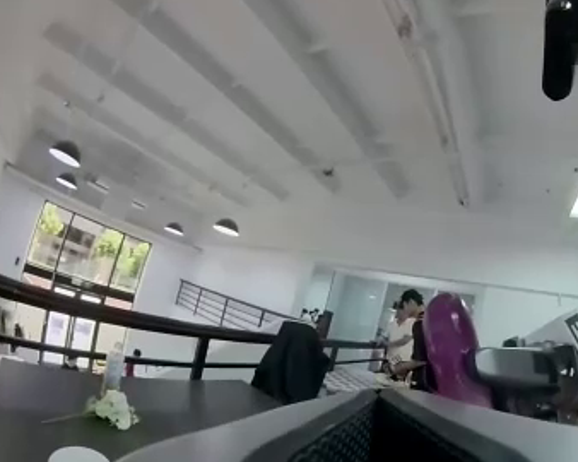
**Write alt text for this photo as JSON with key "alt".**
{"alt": "Tilted view of a bright white interior with a beamed ceiling, hanging lamps, dark railings, a tall window and a white flower on a dark table."}

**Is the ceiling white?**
Yes, the ceiling is white.

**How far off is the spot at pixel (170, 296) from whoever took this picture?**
8.08 m

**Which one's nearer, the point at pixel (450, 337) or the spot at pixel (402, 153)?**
the point at pixel (450, 337)

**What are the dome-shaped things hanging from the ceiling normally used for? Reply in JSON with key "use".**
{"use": "lighting a room"}

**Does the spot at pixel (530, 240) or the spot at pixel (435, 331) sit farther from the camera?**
the spot at pixel (530, 240)

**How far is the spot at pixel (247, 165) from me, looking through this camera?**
5.75 m

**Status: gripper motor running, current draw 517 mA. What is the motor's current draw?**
The motor's current draw is 517 mA.

